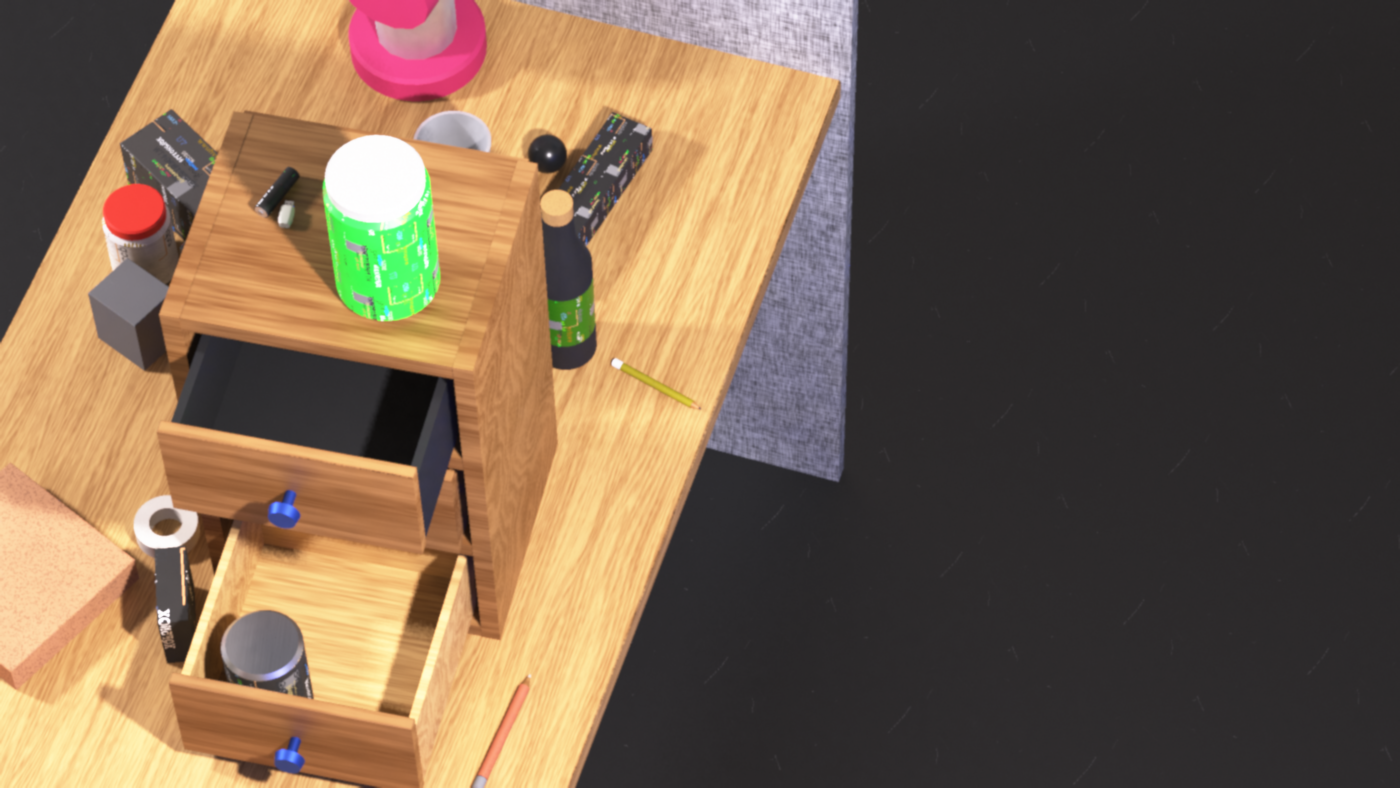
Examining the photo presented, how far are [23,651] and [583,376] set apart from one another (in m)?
0.607

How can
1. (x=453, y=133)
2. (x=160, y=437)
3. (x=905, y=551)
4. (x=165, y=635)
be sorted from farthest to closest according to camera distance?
(x=905, y=551), (x=453, y=133), (x=165, y=635), (x=160, y=437)

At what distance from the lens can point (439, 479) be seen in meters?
3.505

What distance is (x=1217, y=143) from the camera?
5.044 metres

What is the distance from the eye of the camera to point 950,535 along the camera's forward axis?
4.725 m

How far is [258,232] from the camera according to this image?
3501 millimetres

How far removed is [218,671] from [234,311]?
0.430 meters

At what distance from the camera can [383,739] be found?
141.57 inches

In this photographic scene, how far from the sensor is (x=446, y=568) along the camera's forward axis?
12.411 feet

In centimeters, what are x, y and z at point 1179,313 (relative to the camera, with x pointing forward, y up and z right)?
(489.9, 9.7, 57.9)

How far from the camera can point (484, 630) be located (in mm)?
3773

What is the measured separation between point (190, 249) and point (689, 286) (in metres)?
0.671

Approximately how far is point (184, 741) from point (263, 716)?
4.43 inches

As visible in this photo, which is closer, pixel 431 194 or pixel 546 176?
pixel 431 194

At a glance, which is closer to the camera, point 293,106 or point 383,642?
point 383,642

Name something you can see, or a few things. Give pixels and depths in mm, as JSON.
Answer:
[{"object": "pen", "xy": [502, 734], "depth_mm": 3713}]

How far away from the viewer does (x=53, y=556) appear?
379.9 centimetres

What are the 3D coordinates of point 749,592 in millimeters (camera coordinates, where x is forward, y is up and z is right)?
(4684, -229, 57)
